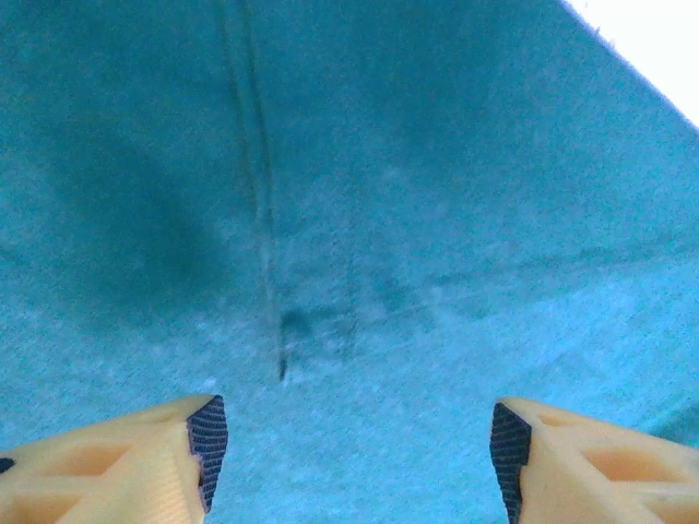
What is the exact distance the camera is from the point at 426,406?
15.9cm

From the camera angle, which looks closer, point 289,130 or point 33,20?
point 33,20

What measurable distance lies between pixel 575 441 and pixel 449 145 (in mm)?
83

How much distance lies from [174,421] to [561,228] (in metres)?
0.139

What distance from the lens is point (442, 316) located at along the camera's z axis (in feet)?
0.479

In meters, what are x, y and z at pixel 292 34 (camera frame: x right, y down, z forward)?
(-0.013, -0.052, 0.097)

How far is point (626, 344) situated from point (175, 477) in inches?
7.91

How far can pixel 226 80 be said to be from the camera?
0.095 m

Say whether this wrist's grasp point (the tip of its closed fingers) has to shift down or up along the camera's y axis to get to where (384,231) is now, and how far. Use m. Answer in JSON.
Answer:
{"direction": "up", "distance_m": 0.043}

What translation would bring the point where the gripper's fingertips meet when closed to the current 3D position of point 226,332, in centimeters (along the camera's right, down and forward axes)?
(-3.5, -1.5, 2.5)

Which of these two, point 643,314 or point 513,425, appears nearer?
point 513,425

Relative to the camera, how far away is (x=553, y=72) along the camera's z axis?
5.01 inches

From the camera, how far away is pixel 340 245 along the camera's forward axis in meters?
0.121

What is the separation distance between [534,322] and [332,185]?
10.3 cm

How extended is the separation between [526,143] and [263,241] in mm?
87

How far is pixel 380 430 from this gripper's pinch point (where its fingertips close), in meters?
0.068

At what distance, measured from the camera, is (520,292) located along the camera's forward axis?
15.6 cm

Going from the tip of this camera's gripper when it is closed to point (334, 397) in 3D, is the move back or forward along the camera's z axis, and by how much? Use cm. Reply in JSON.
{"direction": "forward", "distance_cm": 4.8}

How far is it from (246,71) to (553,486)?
0.100 metres

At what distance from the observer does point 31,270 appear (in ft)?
0.310

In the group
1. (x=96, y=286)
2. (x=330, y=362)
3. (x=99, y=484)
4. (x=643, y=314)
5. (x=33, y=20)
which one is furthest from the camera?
(x=643, y=314)

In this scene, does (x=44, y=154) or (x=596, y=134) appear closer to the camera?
(x=44, y=154)

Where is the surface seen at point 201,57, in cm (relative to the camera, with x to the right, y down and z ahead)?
(-3.2, -4.4, 9.2)

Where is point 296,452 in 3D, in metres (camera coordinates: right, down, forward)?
(-0.018, 0.065, 0.143)

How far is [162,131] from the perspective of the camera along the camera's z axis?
0.309 feet

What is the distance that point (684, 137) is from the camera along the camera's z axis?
0.159 m

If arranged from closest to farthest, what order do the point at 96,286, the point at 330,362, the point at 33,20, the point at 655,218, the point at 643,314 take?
the point at 33,20
the point at 96,286
the point at 330,362
the point at 655,218
the point at 643,314
